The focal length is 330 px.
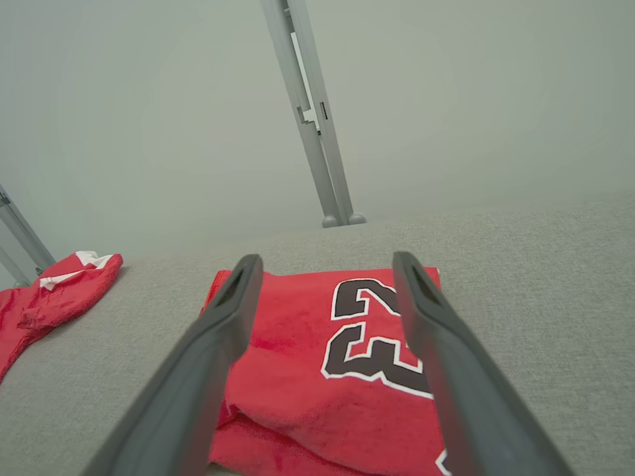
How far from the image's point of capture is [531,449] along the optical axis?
0.171 ft

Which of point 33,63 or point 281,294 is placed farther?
point 33,63

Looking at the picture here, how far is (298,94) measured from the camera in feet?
2.25

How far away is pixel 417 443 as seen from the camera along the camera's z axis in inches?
6.69

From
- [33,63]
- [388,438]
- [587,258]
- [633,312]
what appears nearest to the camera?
[388,438]

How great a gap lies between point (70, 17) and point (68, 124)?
25.9 cm

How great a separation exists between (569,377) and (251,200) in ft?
2.44

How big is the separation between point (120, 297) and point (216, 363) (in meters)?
0.45

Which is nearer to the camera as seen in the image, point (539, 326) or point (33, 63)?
point (539, 326)

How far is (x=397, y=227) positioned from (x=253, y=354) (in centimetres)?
26.7

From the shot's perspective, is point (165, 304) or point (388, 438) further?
point (165, 304)

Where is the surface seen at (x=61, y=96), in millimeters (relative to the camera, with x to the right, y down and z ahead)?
(-640, -354, 789)

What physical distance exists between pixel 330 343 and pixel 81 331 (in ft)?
1.13

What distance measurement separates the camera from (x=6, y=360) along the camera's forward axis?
373mm

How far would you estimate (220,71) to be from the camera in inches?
27.20

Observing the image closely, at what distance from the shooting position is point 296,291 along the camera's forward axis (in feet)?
0.89

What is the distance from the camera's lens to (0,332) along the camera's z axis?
45.0 cm

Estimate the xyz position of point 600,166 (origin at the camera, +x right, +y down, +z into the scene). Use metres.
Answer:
(0.560, -0.142, 0.633)

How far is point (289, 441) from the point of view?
0.20 meters

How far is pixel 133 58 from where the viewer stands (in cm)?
70.9

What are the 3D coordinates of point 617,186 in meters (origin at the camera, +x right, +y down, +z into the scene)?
(0.605, -0.105, 0.643)

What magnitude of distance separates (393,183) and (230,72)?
0.43 metres

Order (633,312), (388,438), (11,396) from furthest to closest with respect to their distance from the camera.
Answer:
(11,396) → (633,312) → (388,438)
